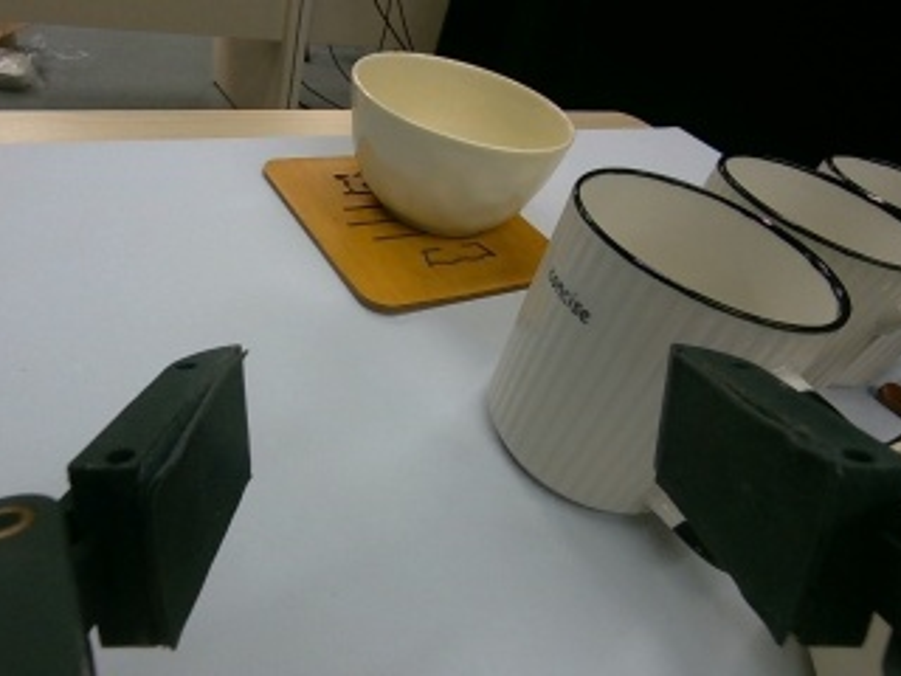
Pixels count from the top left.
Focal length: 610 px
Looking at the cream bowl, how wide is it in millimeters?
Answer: 100 millimetres.
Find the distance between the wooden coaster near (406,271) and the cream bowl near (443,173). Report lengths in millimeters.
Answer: 50 millimetres.
